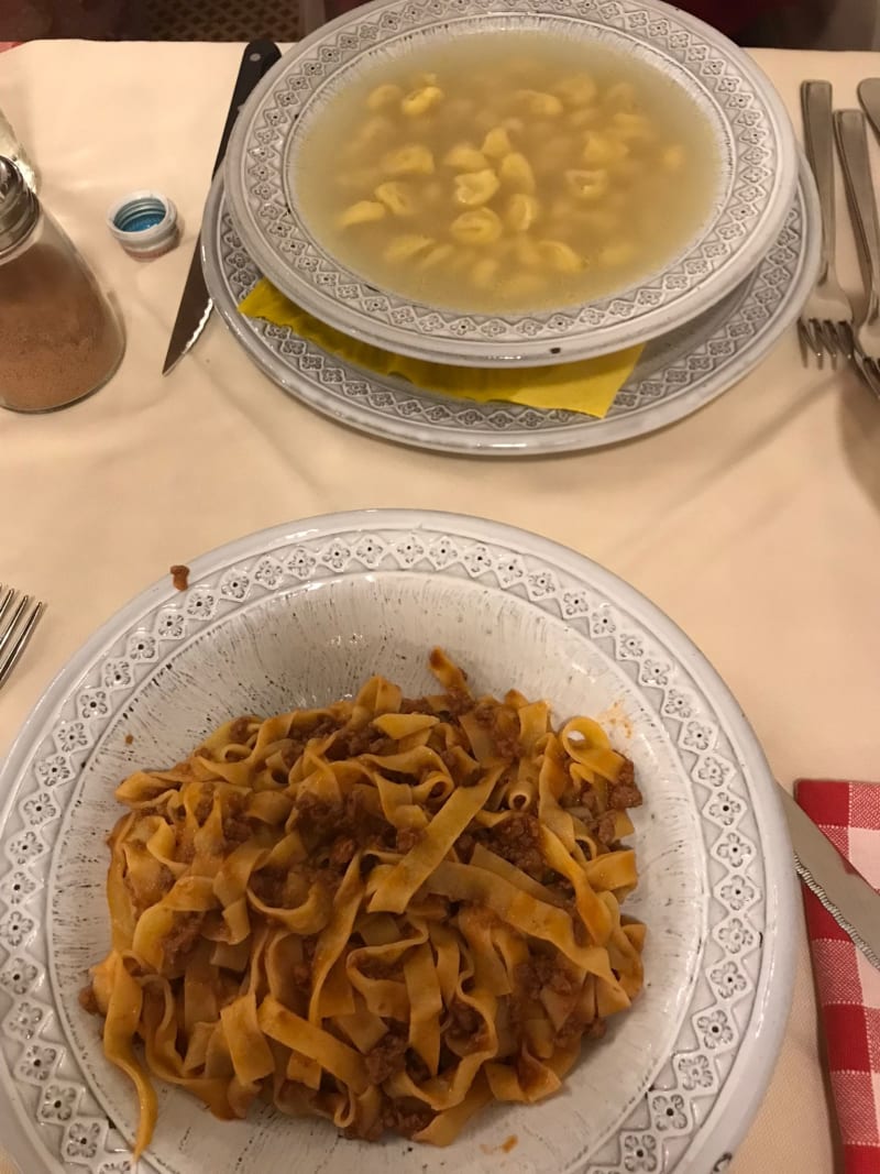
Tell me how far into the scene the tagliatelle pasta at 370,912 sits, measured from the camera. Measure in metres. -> That's 0.404 m.
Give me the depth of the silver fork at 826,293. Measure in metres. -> It's roughly 0.542 m from the lens.
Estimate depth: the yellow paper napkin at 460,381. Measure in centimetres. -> It's about 52.2 cm away.
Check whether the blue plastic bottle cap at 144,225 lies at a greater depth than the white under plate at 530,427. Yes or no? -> yes
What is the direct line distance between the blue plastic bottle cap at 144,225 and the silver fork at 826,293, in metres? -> Roughly 0.303 m in a straight line.
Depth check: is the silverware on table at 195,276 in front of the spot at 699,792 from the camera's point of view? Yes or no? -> no
